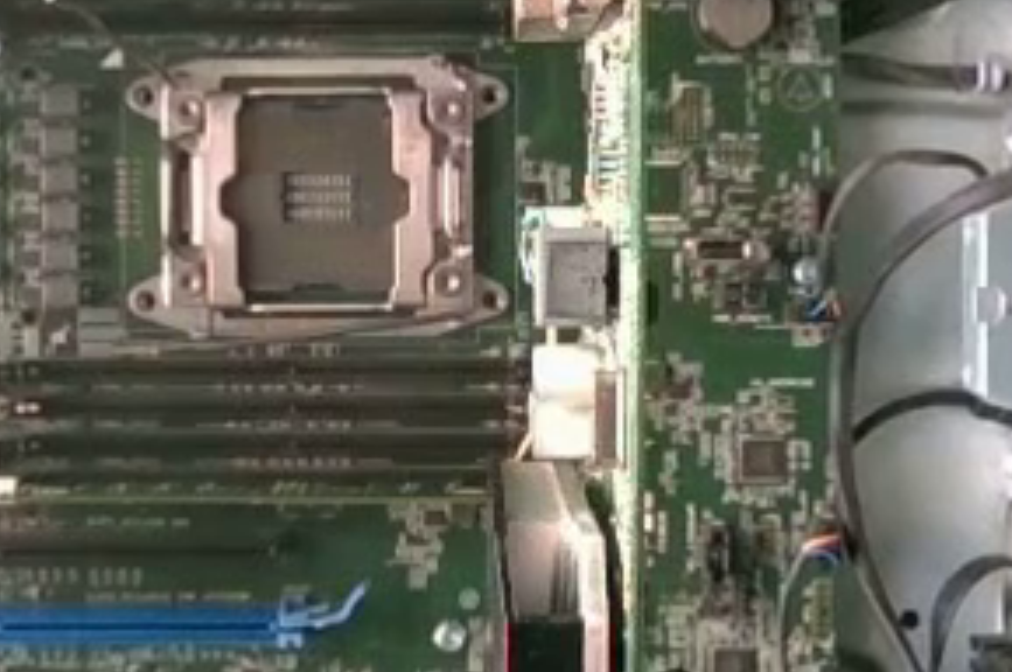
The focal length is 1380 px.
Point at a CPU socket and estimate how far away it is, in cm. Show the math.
Location: (313, 173)
Edge pixels: (162, 197), (470, 197)
Size in pixels = 470 - 162 = 308 px
True size ≈ 8.3 cm
Distance from the camera = focal length · true size / size in pixels = 1380 · 8.3 / 308 = 37.2 cm
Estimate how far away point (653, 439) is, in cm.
38.2
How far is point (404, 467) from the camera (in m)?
0.375
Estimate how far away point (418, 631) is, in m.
0.379
